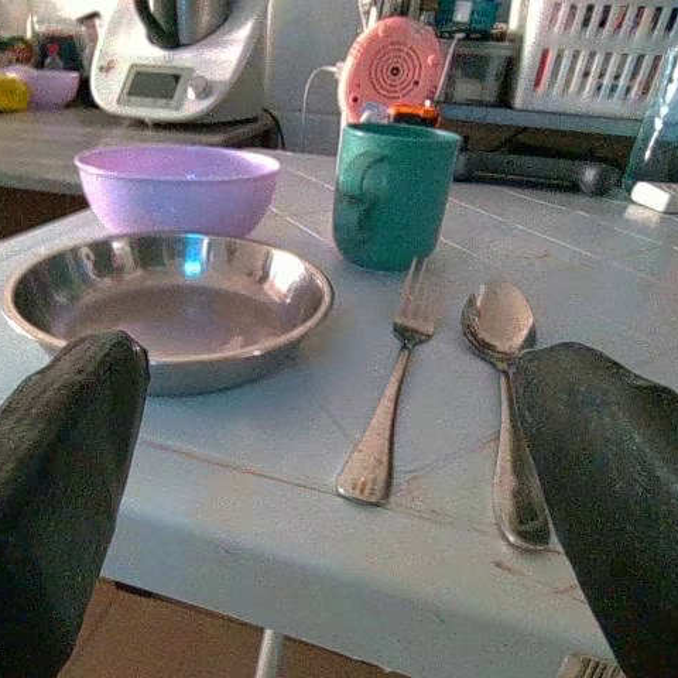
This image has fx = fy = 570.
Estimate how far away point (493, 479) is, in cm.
20.7
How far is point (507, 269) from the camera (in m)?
0.43
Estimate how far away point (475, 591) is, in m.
0.17
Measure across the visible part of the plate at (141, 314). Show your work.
Real size ≈ 14.0 cm
Edge pixels: (4, 314), (326, 314)
Size in the image = 326 - 4 = 322 px
